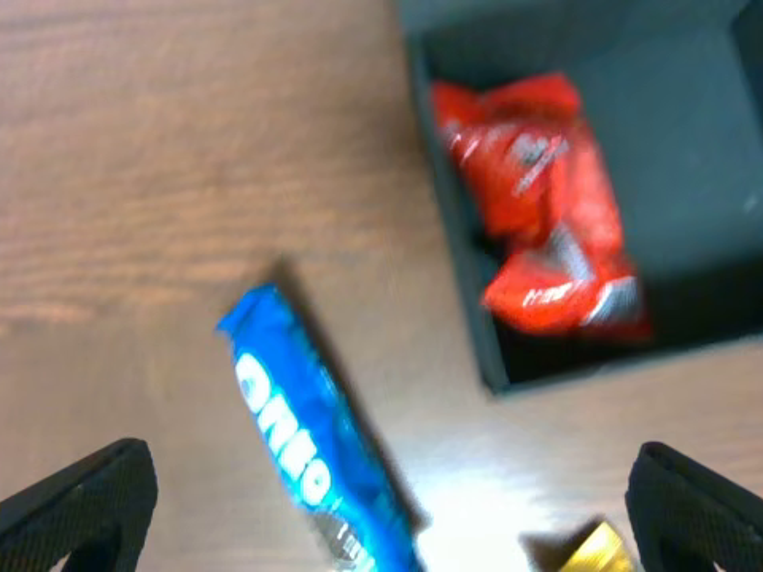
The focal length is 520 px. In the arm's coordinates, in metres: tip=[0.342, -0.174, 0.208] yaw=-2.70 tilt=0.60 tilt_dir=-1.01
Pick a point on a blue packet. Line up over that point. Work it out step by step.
Blue packet: pixel (328, 466)
Where the gripper would land: (415, 392)
Gap right in the picture ~ -0.044 m
Gap up in the picture ~ -0.035 m
Picture right, in the arm's axes = (cos(yaw), sin(yaw)) = (cos(-2.70), sin(-2.70)) = (-0.904, -0.427)
Picture up, in the arm's axes = (-sin(yaw), cos(yaw)) = (0.427, -0.904)
Move = gap right * picture right + gap up * picture up = -0.044 * (-0.904, -0.427) + (-0.035) * (0.427, -0.904) = (0.025, 0.050) m
Target = tip + move = (0.342, -0.174) + (0.025, 0.050) = (0.367, -0.124) m
Distance to move = sqrt(0.025**2 + 0.050**2) = 0.056 m
Lined up to begin with (within 0.02 m)? 0.056 >= 0.02, so no
